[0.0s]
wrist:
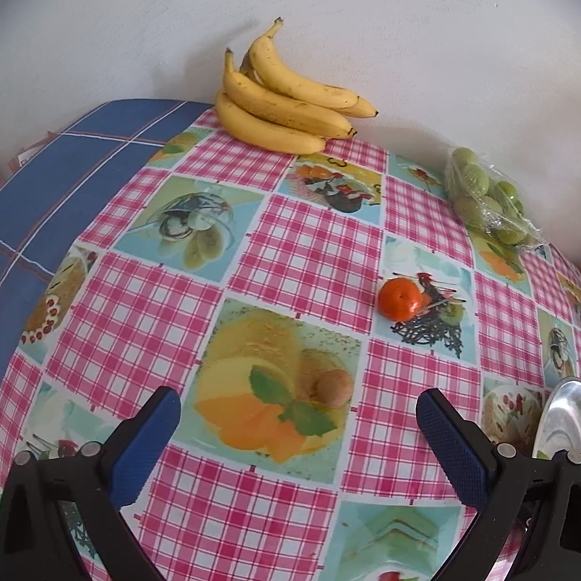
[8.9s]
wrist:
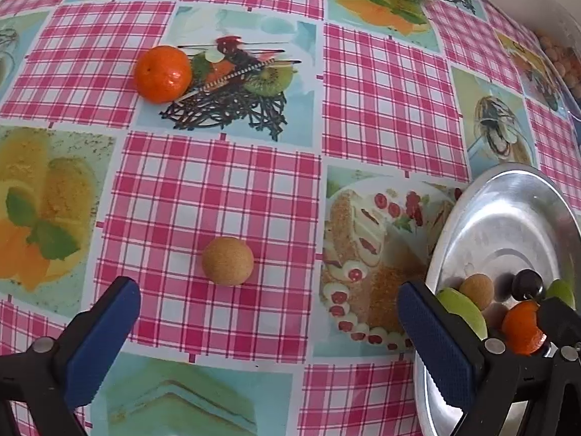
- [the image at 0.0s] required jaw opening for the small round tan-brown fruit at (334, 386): 27 millimetres
